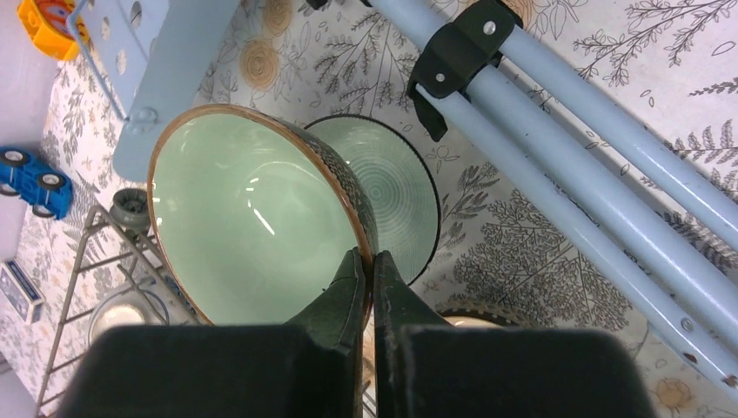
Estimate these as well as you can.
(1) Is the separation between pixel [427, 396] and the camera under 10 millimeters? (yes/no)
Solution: No
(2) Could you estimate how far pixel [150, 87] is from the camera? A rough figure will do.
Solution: Approximately 216 millimeters
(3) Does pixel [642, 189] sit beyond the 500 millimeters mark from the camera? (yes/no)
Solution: No
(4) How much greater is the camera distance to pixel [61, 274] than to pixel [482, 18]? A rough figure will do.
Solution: Approximately 368 millimeters
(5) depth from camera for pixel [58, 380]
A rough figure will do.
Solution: Approximately 650 millimeters
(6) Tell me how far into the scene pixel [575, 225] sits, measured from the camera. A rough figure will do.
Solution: Approximately 169 millimeters
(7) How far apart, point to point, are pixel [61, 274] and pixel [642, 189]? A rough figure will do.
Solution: Approximately 701 millimeters
